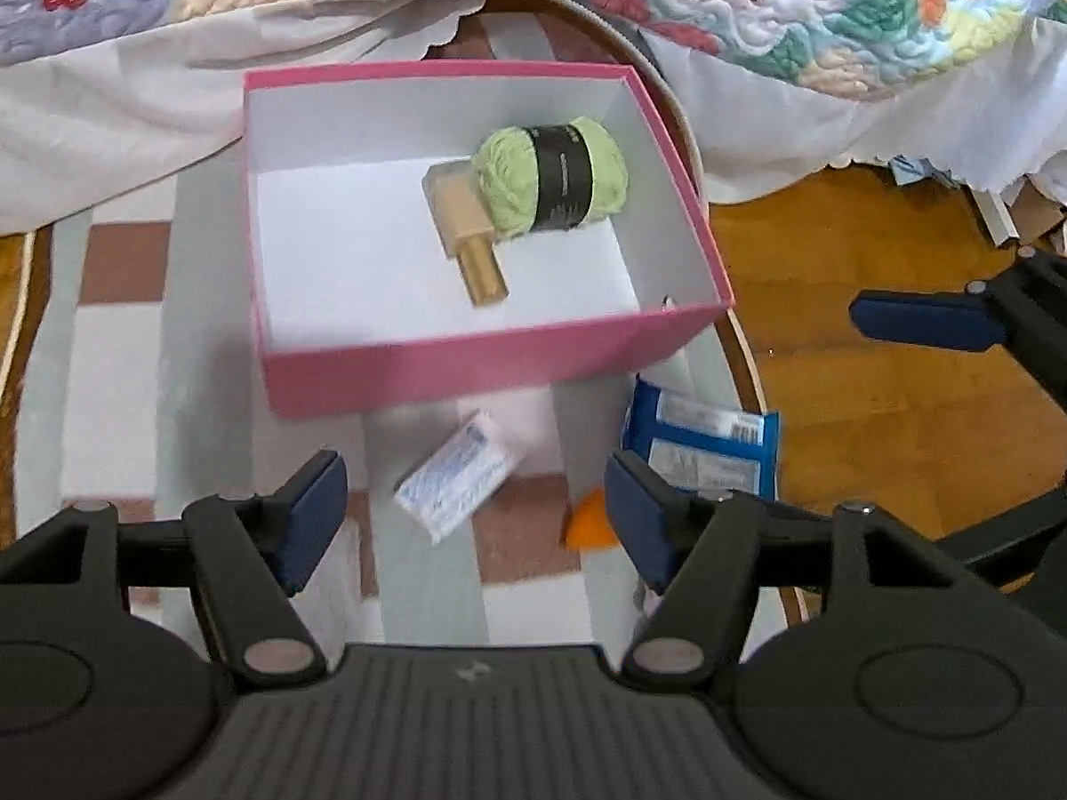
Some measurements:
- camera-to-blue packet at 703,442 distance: 0.43 m
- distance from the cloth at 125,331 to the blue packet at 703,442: 0.40 m
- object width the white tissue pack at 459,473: 0.04 m
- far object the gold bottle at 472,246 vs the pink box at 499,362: The gold bottle
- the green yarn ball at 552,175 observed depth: 0.45 m
